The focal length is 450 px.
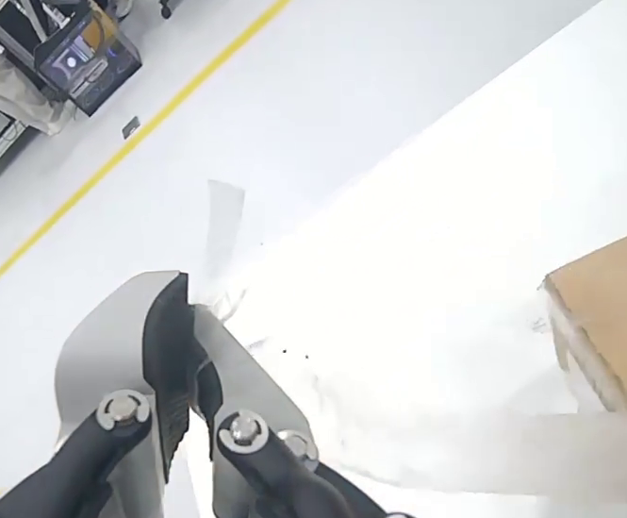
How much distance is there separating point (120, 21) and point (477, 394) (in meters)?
3.357

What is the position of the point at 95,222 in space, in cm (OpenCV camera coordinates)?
(-100.5, -18.9, 198.7)

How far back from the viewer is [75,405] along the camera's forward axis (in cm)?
8.6

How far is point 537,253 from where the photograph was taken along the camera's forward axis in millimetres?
493

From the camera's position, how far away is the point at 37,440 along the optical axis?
4.871 ft

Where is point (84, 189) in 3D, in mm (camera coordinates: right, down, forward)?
(-1158, -380, 2173)

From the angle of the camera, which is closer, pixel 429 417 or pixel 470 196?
pixel 429 417

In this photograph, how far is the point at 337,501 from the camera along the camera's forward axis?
77 millimetres

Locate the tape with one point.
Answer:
(544, 456)

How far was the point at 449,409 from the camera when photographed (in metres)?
0.450

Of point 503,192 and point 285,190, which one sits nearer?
point 503,192

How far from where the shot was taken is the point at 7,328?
6.339ft

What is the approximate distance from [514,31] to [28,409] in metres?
2.106

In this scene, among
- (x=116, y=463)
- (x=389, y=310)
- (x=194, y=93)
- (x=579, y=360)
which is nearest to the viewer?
(x=116, y=463)

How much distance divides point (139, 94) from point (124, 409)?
2594mm

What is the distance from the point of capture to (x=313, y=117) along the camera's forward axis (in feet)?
5.432

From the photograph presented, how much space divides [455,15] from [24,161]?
2.607m

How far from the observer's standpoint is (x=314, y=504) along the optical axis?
75 mm
